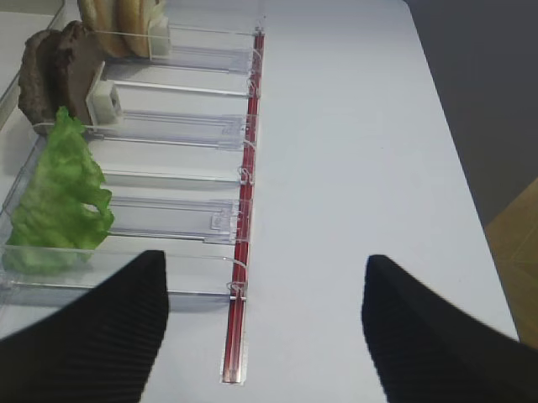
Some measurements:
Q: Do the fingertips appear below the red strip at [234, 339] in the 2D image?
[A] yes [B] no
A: B
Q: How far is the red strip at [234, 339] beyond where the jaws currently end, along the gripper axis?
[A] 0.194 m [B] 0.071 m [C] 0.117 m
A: C
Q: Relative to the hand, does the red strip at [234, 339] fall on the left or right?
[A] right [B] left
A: B
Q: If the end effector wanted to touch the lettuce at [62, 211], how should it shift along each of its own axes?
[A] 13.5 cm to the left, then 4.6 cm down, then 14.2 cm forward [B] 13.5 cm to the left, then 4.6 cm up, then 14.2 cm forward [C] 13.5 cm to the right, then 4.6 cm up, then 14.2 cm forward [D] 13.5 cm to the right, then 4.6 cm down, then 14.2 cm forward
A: A
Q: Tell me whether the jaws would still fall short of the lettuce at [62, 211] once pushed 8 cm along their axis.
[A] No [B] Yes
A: B
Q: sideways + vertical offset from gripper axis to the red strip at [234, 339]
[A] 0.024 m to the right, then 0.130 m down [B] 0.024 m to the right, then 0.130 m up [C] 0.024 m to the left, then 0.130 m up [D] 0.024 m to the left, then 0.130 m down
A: D
